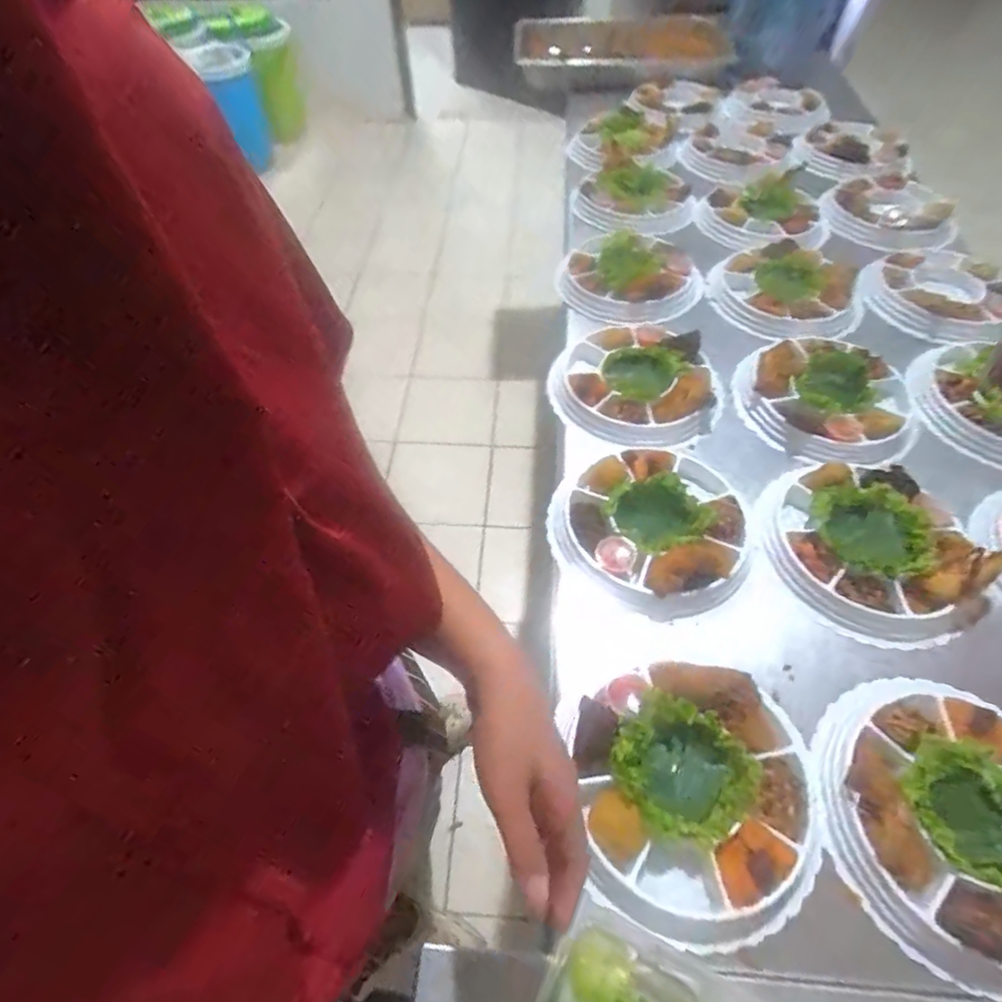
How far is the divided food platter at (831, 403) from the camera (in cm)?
76.3
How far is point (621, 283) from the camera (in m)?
0.90
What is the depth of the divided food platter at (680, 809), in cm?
48.2
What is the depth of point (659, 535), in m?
0.62
